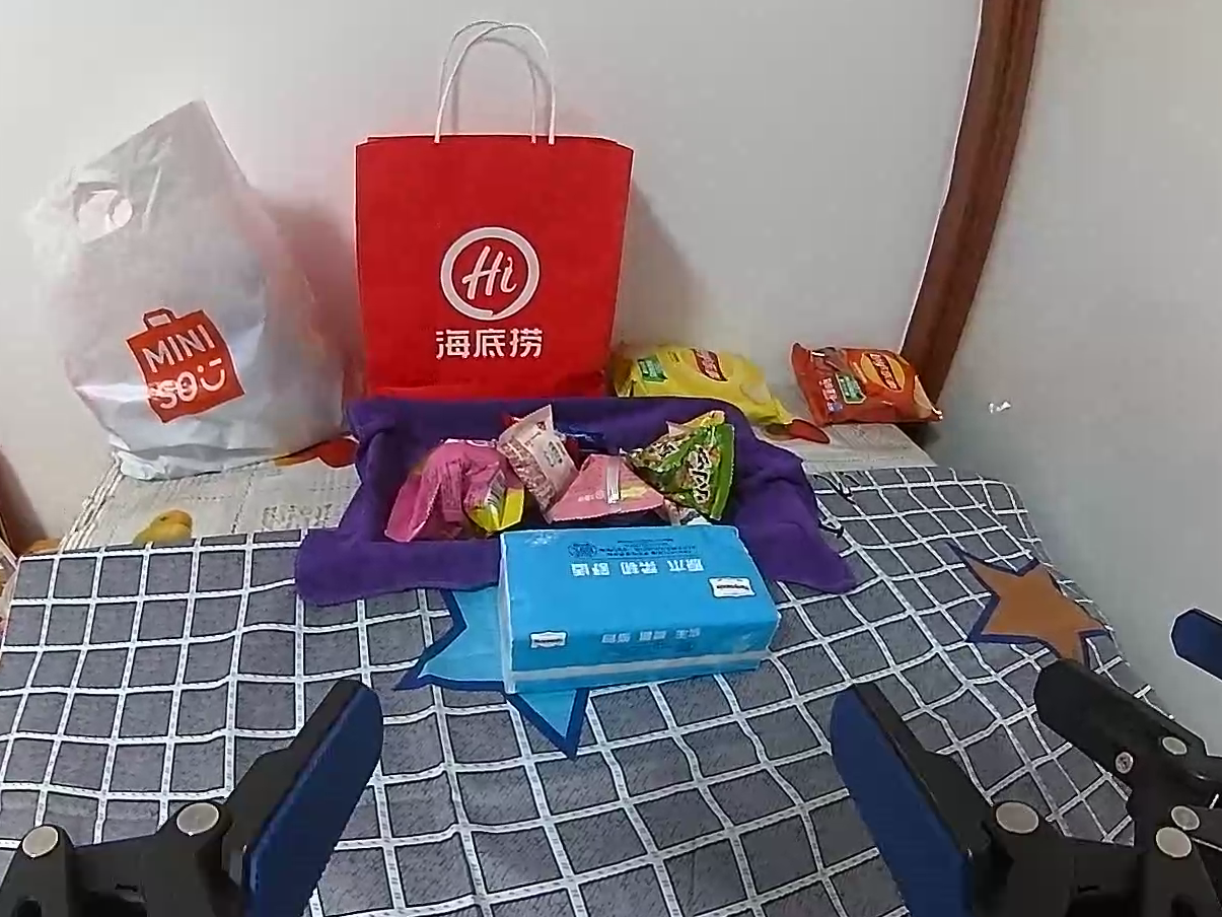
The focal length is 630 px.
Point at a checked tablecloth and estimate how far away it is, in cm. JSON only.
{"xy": [619, 880], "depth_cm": 26.2}
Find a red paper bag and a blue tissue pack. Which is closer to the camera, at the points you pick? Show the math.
Red paper bag: at (492, 262), depth ~ 49.3 cm
Blue tissue pack: at (634, 607), depth ~ 34.3 cm
Comparison: 34.3 < 49.3
Closer: blue tissue pack
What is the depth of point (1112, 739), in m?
0.10
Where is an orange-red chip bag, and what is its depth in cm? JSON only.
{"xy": [862, 383], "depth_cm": 70.1}
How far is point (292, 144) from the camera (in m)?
0.45
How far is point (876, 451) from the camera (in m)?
0.65
